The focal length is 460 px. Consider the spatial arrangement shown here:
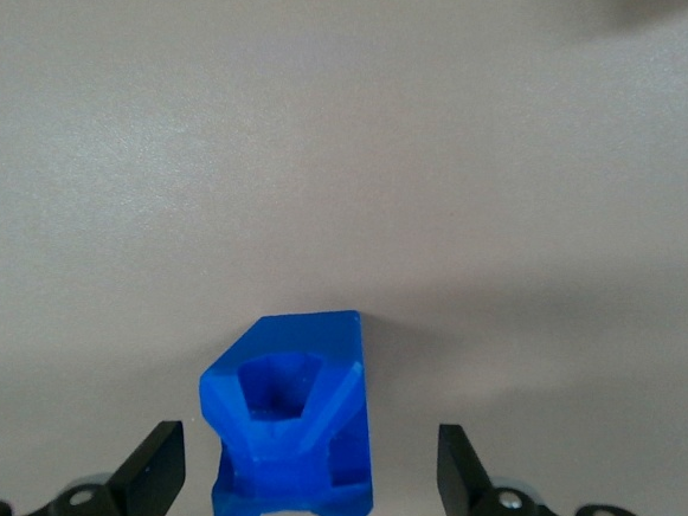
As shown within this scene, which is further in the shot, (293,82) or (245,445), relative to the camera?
(293,82)

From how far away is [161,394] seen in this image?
202mm

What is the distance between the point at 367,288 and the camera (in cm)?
19.8

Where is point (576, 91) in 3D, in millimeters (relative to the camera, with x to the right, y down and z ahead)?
(98, -70, 191)

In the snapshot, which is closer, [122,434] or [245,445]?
[245,445]

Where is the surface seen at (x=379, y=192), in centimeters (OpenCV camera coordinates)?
(1.5, -2.8, 19.5)

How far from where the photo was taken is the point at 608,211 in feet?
0.636

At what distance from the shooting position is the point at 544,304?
197mm

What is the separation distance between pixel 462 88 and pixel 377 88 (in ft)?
0.117

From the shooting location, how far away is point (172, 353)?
20.1cm

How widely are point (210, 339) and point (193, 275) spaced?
0.095ft

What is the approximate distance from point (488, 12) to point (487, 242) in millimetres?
96

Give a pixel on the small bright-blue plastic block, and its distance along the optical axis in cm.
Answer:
(291, 419), 11.8 cm

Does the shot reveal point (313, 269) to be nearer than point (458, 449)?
No

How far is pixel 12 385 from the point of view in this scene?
0.666 ft

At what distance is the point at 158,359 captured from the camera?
0.201 m

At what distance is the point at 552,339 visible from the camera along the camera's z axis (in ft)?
0.648

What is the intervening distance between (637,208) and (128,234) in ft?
0.721
